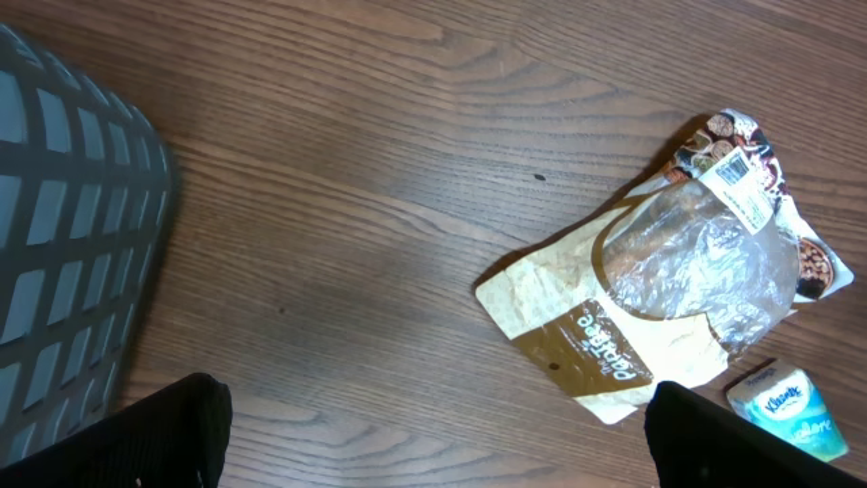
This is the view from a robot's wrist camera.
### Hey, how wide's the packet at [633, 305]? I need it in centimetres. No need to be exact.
12 centimetres

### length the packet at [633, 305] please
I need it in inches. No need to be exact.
8 inches

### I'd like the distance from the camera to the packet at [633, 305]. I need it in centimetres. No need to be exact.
28 centimetres

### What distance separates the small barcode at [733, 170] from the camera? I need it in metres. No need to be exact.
0.29 metres

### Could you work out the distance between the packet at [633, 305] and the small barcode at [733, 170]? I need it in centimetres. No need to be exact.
11 centimetres

